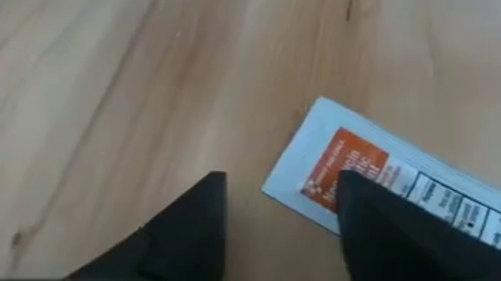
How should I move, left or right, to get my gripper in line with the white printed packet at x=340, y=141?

Right.

